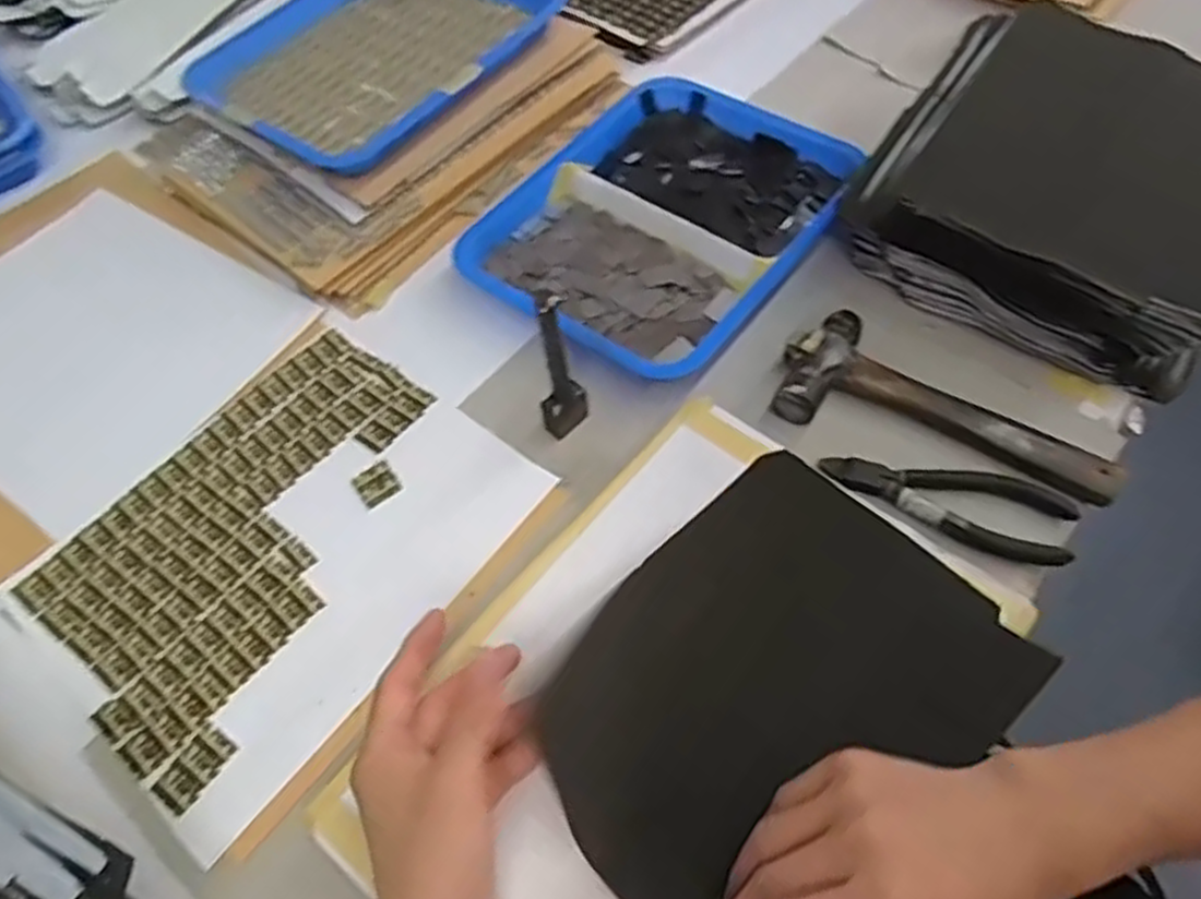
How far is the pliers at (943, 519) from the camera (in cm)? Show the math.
Edge pixels: (817, 467), (1071, 552)
Real span across the view ~ 16.5 cm
Span in the image = sqrt((1071 - 817)**2 + (552 - 467)**2) = 268 px
Focal length ~ 820 px
Depth = focal length * real span / span in the image = 820 * 16.5 / 268 = 50.5 cm
